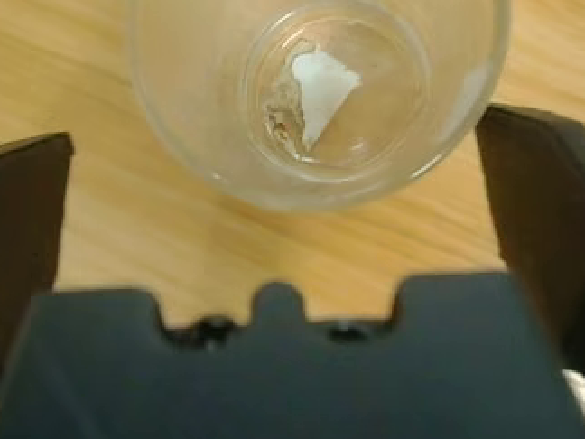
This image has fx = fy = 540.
please estimate depth for the surface at [390, 127]
(A) 17.3 cm
(B) 9.0 cm
(C) 4.7 cm
(D) 33.4 cm
A

What is the depth value of the surface at [421, 65]?
(A) 24.7 cm
(B) 16.9 cm
B

How far away does the surface at [333, 161] sit from the point where this was shot?
(A) 33.6 cm
(B) 17.7 cm
(C) 64.0 cm
B

How far is the surface at [297, 158] to the surface at [204, 308]?
(A) 1.3 cm
(B) 2.9 cm
(C) 6.3 cm
(D) 13.8 cm
C

Is the surface at [551, 273] less than 23 cm out from the lens?
(A) Yes
(B) No
A

